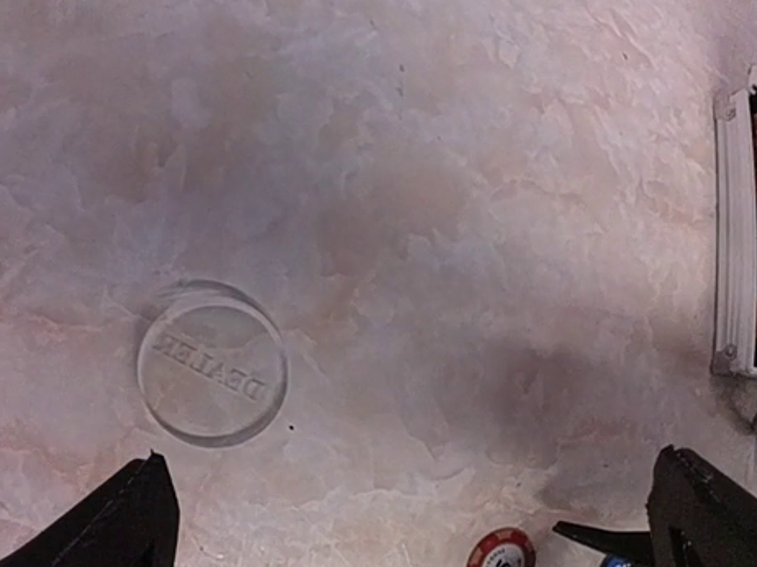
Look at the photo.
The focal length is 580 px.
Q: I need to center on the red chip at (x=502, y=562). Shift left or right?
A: Pretty sure it's right.
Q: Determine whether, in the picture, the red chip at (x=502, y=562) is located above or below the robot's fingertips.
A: The red chip at (x=502, y=562) appears below the robot's fingertips in the picture.
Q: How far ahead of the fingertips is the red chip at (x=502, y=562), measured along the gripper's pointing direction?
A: Roughly 8.4 centimetres ahead of the tips.
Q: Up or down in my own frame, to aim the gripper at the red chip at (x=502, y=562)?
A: It's down.
